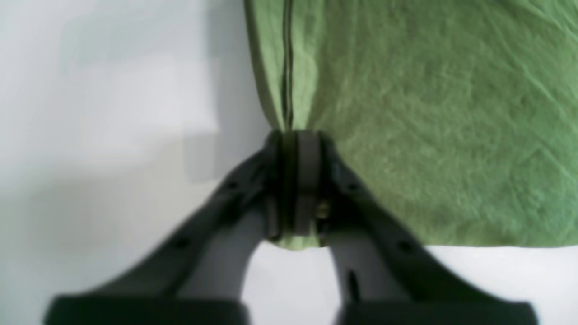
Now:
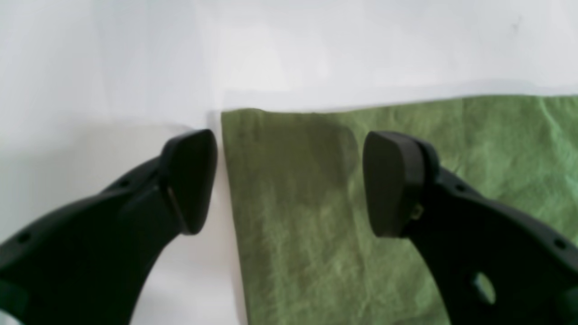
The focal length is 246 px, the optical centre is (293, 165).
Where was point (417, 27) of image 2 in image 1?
out of view
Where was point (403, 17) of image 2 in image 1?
out of view
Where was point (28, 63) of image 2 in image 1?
out of view
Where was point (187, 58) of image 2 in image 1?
out of view
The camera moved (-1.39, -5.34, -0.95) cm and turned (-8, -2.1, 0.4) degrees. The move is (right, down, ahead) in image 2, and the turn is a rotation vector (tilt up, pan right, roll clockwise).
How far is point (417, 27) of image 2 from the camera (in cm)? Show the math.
Same point in image 1: out of view, so can't triangulate
Depth by eye ≈ 13.3 cm
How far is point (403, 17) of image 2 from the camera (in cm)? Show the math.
Same point in image 1: out of view, so can't triangulate
Depth by eye ≈ 13.2 cm
